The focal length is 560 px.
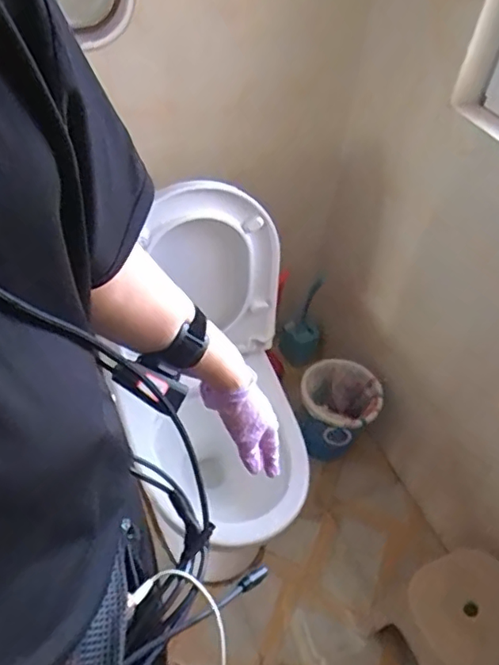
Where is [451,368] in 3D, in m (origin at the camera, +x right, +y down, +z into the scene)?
(0.429, 0.077, 1.201)

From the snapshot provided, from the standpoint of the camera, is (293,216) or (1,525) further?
(293,216)

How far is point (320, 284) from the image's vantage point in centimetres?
159.5

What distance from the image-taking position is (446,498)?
4.280ft

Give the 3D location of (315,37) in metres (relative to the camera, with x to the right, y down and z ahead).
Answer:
(0.155, -0.691, 1.309)

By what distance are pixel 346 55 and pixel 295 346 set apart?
0.826 metres

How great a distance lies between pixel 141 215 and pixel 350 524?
47.20 inches

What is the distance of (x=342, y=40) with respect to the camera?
51.32 inches

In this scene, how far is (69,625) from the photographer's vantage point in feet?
1.094

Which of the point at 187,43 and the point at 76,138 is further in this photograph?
the point at 187,43

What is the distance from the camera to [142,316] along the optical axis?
1.623ft

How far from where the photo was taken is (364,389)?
1462 millimetres

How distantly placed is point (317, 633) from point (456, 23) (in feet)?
4.308

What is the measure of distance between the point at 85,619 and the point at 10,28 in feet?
1.045

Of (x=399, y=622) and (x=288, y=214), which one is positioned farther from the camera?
(x=288, y=214)

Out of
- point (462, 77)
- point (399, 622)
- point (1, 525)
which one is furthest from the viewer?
point (399, 622)

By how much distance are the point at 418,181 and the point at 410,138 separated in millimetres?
96

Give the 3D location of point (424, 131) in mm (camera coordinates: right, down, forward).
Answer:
(369, -423, 1177)

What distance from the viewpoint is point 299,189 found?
1.555 meters

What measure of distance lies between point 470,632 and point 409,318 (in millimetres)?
656

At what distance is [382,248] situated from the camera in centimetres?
133.7

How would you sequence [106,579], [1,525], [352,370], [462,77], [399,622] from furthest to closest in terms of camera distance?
[352,370] → [399,622] → [462,77] → [106,579] → [1,525]

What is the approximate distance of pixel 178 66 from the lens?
1.252 meters
